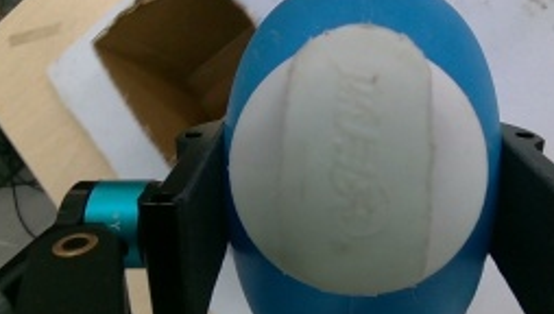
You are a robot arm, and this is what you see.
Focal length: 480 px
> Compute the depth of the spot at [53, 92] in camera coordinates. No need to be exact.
approximately 22 in
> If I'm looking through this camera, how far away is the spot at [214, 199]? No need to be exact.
approximately 4 in
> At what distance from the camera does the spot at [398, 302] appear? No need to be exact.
approximately 3 in
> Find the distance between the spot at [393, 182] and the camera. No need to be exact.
approximately 3 in
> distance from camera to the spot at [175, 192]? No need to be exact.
approximately 3 in
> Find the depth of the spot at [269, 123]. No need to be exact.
approximately 3 in
